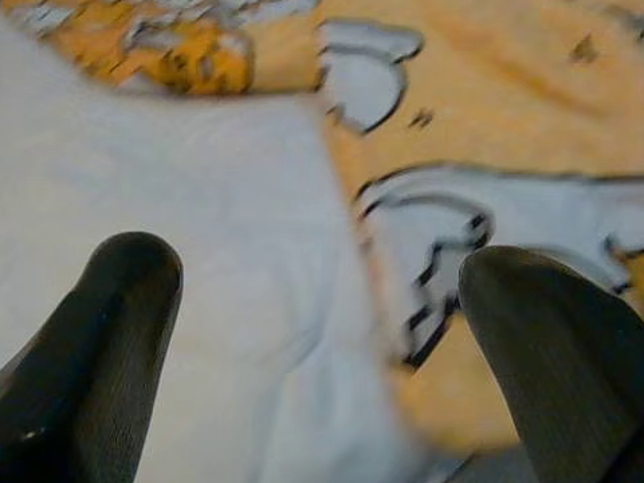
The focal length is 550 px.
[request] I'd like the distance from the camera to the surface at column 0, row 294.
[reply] 36.9 cm
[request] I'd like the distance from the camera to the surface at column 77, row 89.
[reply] 62.4 cm
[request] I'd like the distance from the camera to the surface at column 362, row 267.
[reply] 37.1 cm
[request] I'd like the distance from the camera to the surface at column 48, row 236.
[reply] 41.5 cm
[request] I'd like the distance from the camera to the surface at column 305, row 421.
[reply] 31.1 cm
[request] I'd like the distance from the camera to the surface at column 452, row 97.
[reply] 47.7 cm
